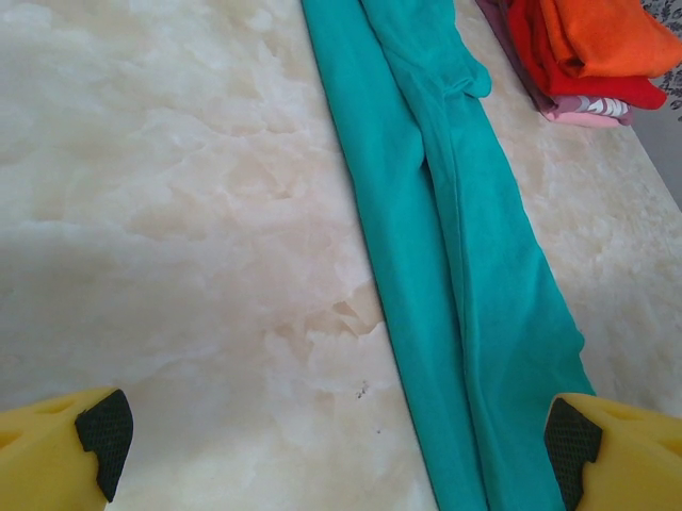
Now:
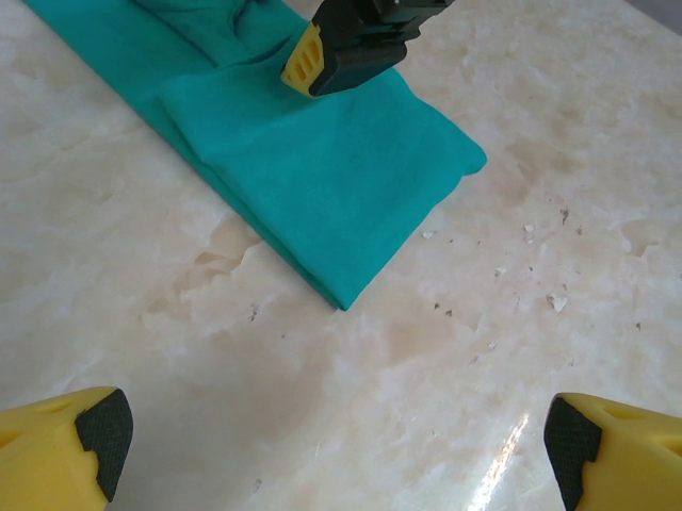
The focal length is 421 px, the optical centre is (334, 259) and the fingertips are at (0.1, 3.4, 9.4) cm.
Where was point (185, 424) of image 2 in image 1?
[258, 475]
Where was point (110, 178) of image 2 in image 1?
[295, 180]
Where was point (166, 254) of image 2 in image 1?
[312, 283]
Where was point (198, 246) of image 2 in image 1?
[341, 293]
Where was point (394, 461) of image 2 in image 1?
out of view
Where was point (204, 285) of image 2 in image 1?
[331, 335]
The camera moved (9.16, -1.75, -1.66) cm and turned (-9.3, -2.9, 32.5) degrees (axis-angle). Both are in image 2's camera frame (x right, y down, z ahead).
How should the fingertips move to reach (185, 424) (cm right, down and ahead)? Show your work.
In image 1: (258, 475)
Lens distortion: small
Corrected for the turn = (258, 475) rotated by (9.3, 2.9, -32.5) degrees = (384, 398)
Parallax in x = 384 - 185 = 199 px
Pixels from centre = 384 - 334 = 50 px
Depth = (focal length * move right - pixels from centre * move ahead) / parallax = (421 * 9.16 - 50 * (-1.66)) / 199 = (3856.36 - (-83)) / 199 = 3939.36 / 199 = 19.8 cm
Right of the camera = (x - centre x) * depth / focal length = (185 - 334) * 19.8 / 421 = -7.0 cm
Down from the camera = (y - centre y) * depth / focal length = (424 - 259) * 19.8 / 421 = 7.8 cm
From the fingertips = (right, down, depth) - fingertips = (-7.0, 7.8, 19.8) - (0.1, 3.4, 9.4) = (-7.1, 4.4, 10.4) cm
Would the fingertips close on that exact spot? no
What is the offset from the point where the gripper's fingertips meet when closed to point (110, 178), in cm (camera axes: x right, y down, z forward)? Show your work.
In image 1: (295, 180)
Lens distortion: small
Corrected for the turn = (295, 180) rotated by (9.3, 2.9, -32.5) degrees = (257, 140)
Parallax in x = 257 - 110 = 147 px
Pixels from centre = 257 - 334 = -77 px
Depth = (focal length * move right - pixels from centre * move ahead) / parallax = (421 * 9.16 - (-77) * (-1.66)) / 147 = (3856.36 - 127.82) / 147 = 3728.54 / 147 = 25.4 cm
Right of the camera ≈ -13.7 cm
Down from the camera ≈ -4.9 cm
From the fingertips = (right, down, depth) - fingertips = (-13.7, -4.9, 25.4) - (0.1, 3.4, 9.4) = (-13.8, -8.3, 16.0) cm
Would the fingertips close on that exact spot? no
